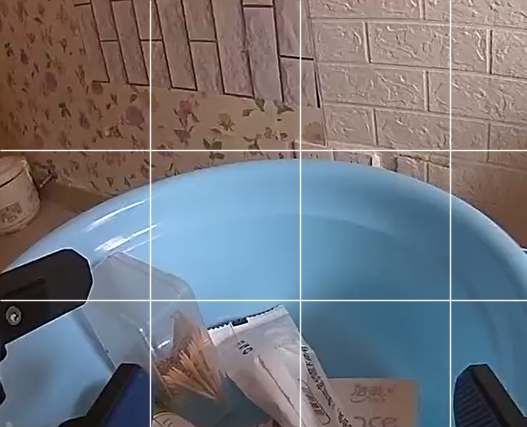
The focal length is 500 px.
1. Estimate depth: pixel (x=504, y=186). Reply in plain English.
The distance between the camera and pixel (x=504, y=186) comes out to 74.8 centimetres.
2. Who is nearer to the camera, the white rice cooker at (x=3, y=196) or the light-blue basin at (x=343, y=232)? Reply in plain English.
Of the white rice cooker at (x=3, y=196) and the light-blue basin at (x=343, y=232), the camera is closer to the light-blue basin.
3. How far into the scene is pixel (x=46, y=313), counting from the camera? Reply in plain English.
From where the picture was taken, pixel (x=46, y=313) is about 13.8 centimetres away.
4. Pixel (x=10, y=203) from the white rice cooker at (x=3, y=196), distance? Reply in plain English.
A string stretched from pixel (x=10, y=203) to the white rice cooker at (x=3, y=196) would measure 3.8 centimetres.
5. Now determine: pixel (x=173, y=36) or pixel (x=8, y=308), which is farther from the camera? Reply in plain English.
Between pixel (x=8, y=308) and pixel (x=173, y=36), the one that lies farther from the camera is pixel (x=173, y=36).
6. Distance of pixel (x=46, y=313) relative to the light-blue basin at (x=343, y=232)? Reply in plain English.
The estimated distance from pixel (x=46, y=313) to the light-blue basin at (x=343, y=232) is 16.8 centimetres.
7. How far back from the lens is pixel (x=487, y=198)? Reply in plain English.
The camera sees pixel (x=487, y=198) at a depth of 78.3 centimetres.
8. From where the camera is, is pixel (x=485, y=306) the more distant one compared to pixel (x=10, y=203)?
No.
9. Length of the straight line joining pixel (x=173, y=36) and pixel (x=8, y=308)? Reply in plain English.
The distance of pixel (x=173, y=36) from pixel (x=8, y=308) is about 96.0 centimetres.
